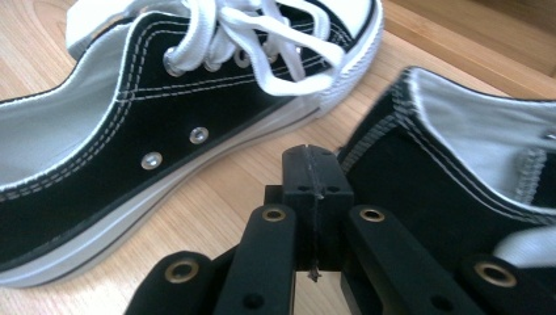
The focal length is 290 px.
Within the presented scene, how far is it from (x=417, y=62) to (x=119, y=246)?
0.730 ft

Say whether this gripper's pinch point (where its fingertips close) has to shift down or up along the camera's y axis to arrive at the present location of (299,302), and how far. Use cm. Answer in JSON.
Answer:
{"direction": "down", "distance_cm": 5.8}

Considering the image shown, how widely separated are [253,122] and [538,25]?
0.817 ft

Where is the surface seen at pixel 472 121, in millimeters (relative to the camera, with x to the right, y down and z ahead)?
(79, -14, 115)

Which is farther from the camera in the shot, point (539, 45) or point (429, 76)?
point (539, 45)

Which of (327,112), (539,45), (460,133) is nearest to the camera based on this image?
(460,133)

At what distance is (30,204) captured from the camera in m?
0.102

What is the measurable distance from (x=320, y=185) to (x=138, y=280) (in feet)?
0.334

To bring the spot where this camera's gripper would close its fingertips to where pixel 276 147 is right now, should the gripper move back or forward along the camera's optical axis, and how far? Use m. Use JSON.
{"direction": "forward", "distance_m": 0.056}

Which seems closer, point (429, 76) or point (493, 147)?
point (429, 76)

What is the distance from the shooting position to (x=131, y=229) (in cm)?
13.6

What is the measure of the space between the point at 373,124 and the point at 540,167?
87 mm

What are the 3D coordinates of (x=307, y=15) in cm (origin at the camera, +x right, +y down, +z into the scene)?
(1.5, -6.9, 13.9)

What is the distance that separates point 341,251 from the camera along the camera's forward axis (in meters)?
0.080

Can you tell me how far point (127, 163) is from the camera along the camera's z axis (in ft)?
0.366

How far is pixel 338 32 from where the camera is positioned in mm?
155

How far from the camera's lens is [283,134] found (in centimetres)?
17.1

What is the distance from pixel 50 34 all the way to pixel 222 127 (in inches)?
7.33

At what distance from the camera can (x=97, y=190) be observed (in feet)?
0.360

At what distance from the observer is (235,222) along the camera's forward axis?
5.70 inches

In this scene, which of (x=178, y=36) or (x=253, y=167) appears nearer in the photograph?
(x=178, y=36)

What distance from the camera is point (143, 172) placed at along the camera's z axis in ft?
0.386

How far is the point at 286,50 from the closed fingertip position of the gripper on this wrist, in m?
0.053

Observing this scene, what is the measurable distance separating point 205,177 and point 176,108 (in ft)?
0.176

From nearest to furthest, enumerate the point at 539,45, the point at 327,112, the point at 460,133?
the point at 460,133 < the point at 327,112 < the point at 539,45

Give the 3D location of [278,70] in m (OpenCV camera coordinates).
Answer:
(0.000, -0.039, 0.128)

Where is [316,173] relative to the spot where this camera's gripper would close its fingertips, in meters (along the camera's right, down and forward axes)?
(0.003, -0.001, -0.024)
